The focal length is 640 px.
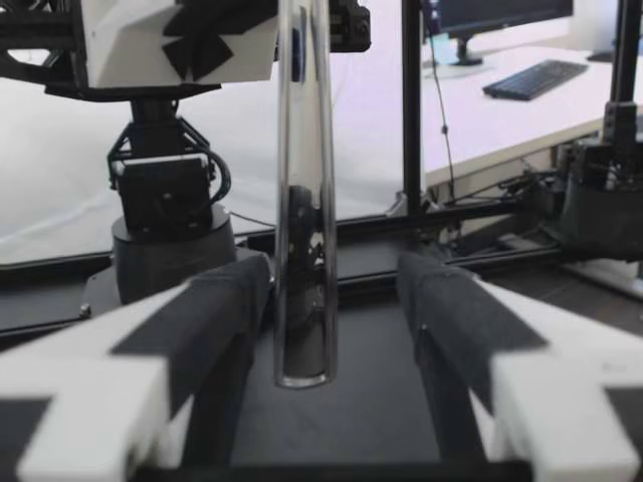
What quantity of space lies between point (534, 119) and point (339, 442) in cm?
98.1

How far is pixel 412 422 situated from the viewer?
511 millimetres

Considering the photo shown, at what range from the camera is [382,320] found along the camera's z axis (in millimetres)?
653

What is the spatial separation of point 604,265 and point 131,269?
1.700 ft

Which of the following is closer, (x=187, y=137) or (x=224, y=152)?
(x=187, y=137)

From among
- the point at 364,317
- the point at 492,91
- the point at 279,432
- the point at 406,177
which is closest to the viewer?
the point at 279,432

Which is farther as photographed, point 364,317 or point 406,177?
point 406,177

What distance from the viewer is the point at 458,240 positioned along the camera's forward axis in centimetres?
84.7

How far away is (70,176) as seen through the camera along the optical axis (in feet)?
3.152

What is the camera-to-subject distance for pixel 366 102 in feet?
3.058

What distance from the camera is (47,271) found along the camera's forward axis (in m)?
0.786

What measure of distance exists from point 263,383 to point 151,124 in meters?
0.256

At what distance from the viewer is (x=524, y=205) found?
2.924 feet

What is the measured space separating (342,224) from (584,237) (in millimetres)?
299

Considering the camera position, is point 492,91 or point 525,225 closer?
point 525,225

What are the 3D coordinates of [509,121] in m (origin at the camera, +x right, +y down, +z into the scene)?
(0.341, -0.237, 1.299)

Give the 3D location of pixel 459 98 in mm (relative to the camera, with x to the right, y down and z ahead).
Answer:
(275, -324, 1496)

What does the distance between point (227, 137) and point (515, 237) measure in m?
0.455

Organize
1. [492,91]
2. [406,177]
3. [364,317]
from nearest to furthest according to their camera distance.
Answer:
[364,317], [406,177], [492,91]

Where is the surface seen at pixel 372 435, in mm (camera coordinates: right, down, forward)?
(24, 154, 499)

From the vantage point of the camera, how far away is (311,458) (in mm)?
479

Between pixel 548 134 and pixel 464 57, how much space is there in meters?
0.747

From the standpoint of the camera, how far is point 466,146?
115.7cm
